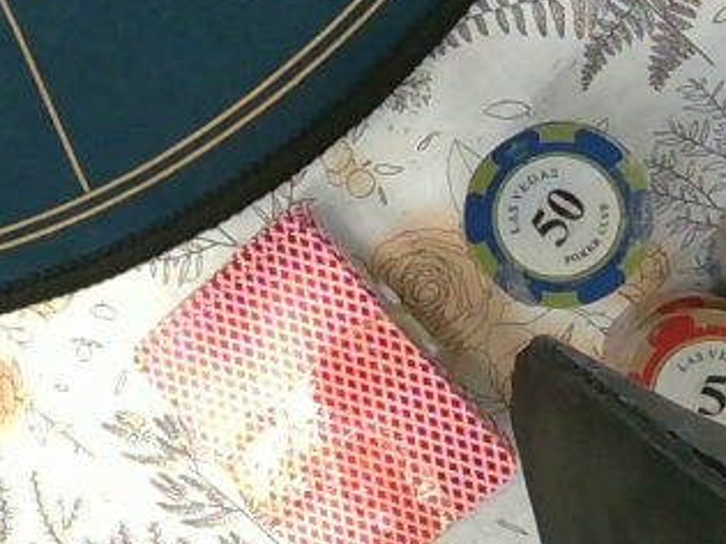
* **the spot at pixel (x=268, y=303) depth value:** 27.5 cm
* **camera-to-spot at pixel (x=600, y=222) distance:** 22.3 cm
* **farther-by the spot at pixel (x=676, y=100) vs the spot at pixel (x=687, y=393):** 4.2 cm
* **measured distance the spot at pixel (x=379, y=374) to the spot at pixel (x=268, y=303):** 3.6 cm
